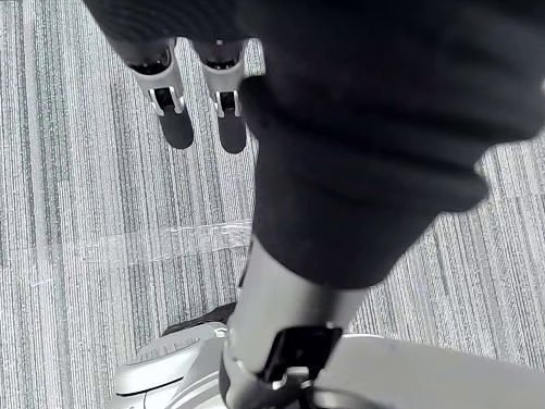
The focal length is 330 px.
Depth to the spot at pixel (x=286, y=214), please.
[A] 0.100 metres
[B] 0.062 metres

B

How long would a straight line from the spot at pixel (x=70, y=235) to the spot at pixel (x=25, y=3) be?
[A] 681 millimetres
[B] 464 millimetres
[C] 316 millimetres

B

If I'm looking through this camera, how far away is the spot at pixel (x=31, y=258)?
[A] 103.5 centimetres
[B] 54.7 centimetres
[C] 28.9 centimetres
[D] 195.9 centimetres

B

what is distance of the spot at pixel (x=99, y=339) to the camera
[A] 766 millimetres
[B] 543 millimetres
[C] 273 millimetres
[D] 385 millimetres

B

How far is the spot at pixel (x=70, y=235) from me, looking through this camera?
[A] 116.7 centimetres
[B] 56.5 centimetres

B

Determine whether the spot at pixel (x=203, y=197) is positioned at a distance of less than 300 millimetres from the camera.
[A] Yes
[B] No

B

